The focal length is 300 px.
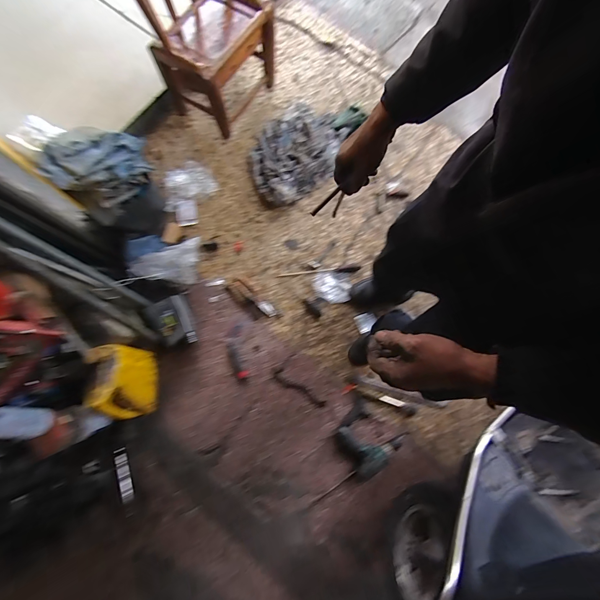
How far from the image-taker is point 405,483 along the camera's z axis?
1115mm

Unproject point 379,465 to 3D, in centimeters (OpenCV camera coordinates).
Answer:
(27.7, 59.0, 109.2)

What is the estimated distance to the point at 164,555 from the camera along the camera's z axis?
1.029m

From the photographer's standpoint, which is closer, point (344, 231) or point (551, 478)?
point (551, 478)

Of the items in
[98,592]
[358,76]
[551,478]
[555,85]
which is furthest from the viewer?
[358,76]

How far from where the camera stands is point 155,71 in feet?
4.095

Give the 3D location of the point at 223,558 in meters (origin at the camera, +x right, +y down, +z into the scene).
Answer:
(-0.272, 0.906, 1.037)

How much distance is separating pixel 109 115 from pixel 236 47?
67.5cm

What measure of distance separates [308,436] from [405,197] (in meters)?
1.101

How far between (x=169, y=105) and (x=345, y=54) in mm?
941

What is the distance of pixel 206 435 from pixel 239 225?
0.856 metres

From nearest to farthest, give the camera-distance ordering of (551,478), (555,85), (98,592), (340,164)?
(555,85), (340,164), (551,478), (98,592)

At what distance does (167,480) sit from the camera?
106.7 cm

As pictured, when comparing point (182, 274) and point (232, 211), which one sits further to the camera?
point (232, 211)

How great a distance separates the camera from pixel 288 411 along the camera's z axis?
1.149m

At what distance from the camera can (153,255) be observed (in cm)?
111.5

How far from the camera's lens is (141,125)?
132.6 centimetres

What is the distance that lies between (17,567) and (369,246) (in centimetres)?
173.9

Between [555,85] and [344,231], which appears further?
[344,231]

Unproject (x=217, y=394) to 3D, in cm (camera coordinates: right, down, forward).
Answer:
(-32.3, 36.2, 113.8)

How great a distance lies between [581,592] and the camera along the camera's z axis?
1.621 ft

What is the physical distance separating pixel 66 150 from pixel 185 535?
1424 mm

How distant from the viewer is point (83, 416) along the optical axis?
3.157ft
